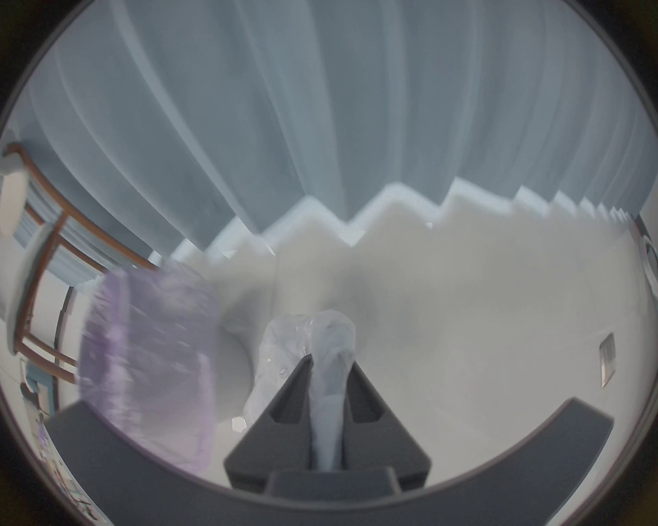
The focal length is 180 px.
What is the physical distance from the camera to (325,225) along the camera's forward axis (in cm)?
38.8

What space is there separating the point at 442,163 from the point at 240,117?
0.35 m

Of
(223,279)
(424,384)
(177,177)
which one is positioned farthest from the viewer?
(223,279)

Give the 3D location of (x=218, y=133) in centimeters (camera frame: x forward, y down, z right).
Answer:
(19.9, -19.3, -16.3)

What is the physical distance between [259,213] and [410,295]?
0.33 meters

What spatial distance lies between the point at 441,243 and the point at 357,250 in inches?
6.34

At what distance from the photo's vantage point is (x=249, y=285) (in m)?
0.36

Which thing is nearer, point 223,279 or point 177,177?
point 177,177

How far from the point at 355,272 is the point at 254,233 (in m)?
0.24

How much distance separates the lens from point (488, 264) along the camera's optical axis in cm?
25.4

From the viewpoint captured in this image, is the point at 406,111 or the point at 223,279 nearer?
the point at 406,111

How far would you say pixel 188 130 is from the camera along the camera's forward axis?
173mm

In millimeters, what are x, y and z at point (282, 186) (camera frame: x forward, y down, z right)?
(340, -160, -94)

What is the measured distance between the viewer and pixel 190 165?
28.0cm

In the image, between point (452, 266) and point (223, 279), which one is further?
point (223, 279)

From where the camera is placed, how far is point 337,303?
302 mm

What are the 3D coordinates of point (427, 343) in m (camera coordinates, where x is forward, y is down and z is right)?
(0.234, 0.121, 0.152)

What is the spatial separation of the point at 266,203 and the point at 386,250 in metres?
0.26

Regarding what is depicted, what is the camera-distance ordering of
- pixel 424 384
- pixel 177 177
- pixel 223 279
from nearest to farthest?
pixel 424 384
pixel 177 177
pixel 223 279

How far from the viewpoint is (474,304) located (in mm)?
235

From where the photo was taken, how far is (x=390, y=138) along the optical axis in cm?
28.3

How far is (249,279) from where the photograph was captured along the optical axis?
372 millimetres

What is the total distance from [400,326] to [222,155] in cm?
38.9
